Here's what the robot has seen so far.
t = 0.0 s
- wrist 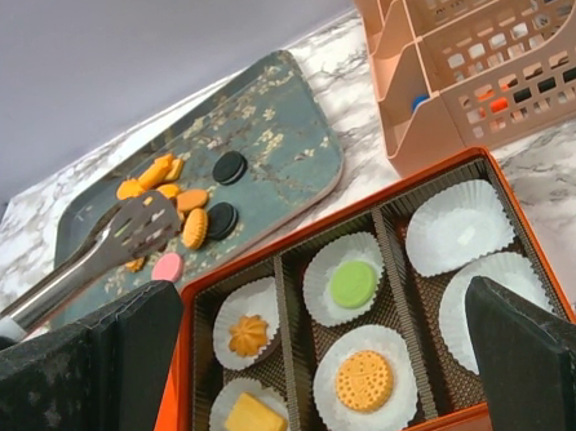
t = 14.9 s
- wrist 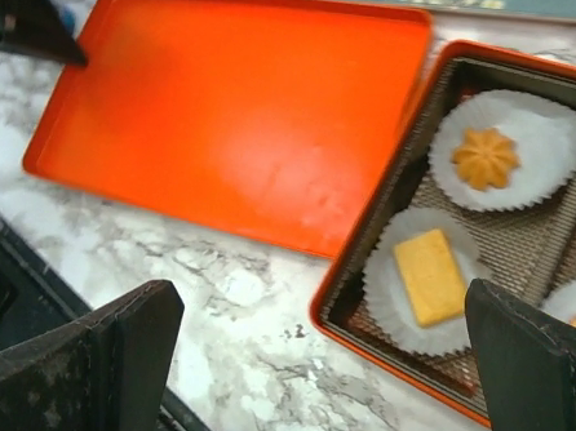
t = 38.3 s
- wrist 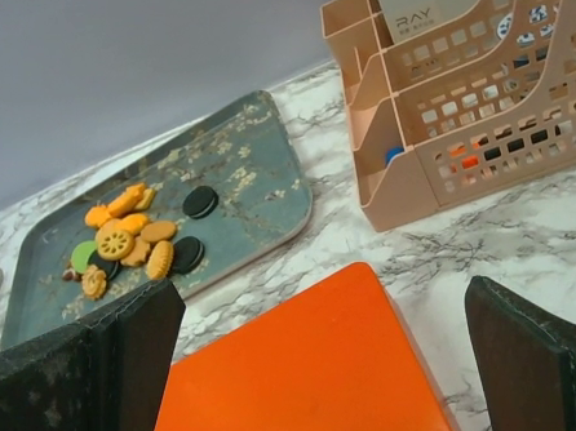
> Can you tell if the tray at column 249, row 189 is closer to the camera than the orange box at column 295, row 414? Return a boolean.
false
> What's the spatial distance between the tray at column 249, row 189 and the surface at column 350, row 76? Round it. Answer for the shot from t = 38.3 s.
roughly 19 cm
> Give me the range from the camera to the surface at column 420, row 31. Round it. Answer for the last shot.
Around 55 cm.
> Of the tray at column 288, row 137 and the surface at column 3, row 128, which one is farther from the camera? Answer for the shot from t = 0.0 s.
The more distant is the surface at column 3, row 128.
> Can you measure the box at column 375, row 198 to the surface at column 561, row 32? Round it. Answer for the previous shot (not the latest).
They're about 18 cm apart.
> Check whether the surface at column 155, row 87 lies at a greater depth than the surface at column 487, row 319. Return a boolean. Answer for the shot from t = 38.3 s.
true
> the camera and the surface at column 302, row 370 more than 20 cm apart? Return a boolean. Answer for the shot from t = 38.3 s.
true
